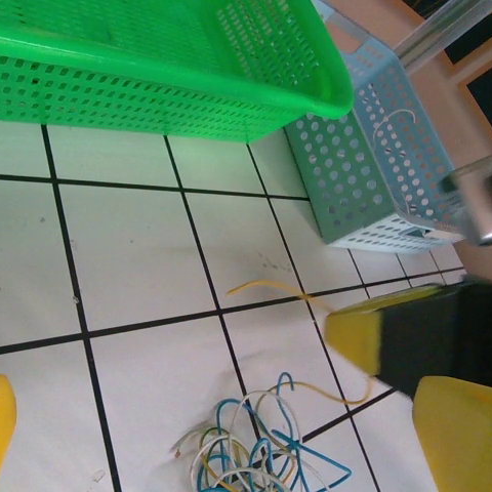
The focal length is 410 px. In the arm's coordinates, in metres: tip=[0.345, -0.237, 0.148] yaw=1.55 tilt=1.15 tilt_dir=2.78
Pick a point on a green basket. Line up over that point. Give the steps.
Green basket: at (199, 82)
Going straight down, the gripper lands at: (35, 450)
Gap right in the picture ≈ 0.019 m
Gap up in the picture ≈ 0.175 m
Picture right, in the arm's axes = (cos(yaw), sin(yaw)) = (cos(1.55), sin(1.55)) = (0.021, 1.000)
Picture up, in the arm's axes = (-sin(yaw), cos(yaw)) = (-1.000, 0.021)
Move = gap right × picture right + gap up × picture up = 0.019 × (0.021, 1.000) + 0.175 × (-1.000, 0.021) = (-0.175, 0.023) m
New position = tip + move = (0.345, -0.237) + (-0.175, 0.023) = (0.170, -0.214) m
Distance to move = √((-0.175)² + 0.023²) = 0.177 m
Already lined up (within 0.02 m)? 0.177 ≥ 0.02, so no
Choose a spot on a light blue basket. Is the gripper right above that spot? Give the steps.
Light blue basket: at (374, 164)
Going straight down, the gripper lands at: (35, 450)
Gap right in the picture ≈ 0.213 m
Gap up in the picture ≈ 0.232 m
Picture right, in the arm's axes = (cos(yaw), sin(yaw)) = (cos(1.55), sin(1.55)) = (0.021, 1.000)
Picture up, in the arm's axes = (-sin(yaw), cos(yaw)) = (-1.000, 0.021)
Move = gap right × picture right + gap up × picture up = 0.213 × (0.021, 1.000) + 0.232 × (-1.000, 0.021) = (-0.228, 0.218) m
New position = tip + move = (0.345, -0.237) + (-0.228, 0.218) = (0.117, -0.019) m
Distance to move = √((-0.228)² + 0.218²) = 0.315 m
Lined up (within 0.02 m)? 0.315 ≥ 0.02, so no
